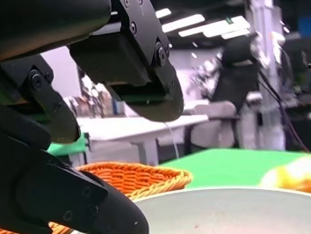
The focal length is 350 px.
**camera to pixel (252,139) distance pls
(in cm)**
The camera sees pixel (252,139) at a depth of 298.6 centimetres.

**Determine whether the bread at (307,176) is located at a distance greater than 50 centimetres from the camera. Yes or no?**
no

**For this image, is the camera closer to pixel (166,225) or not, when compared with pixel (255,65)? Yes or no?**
yes

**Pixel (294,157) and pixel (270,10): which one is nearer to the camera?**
Of pixel (294,157) and pixel (270,10), the shallower in depth is pixel (294,157).

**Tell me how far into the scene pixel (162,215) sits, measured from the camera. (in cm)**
Along the camera's viewing axis, pixel (162,215) is 29.1 centimetres out.

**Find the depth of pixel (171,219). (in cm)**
Seen from the camera, pixel (171,219) lies at a depth of 29.1 centimetres.

